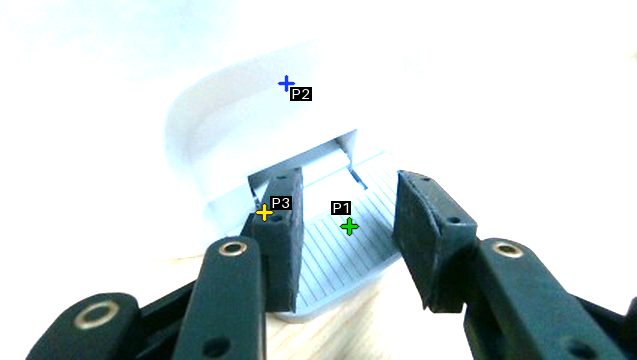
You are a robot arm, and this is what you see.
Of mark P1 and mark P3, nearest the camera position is mark P3.
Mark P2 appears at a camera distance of 74 mm.
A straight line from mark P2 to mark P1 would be 48 mm long.
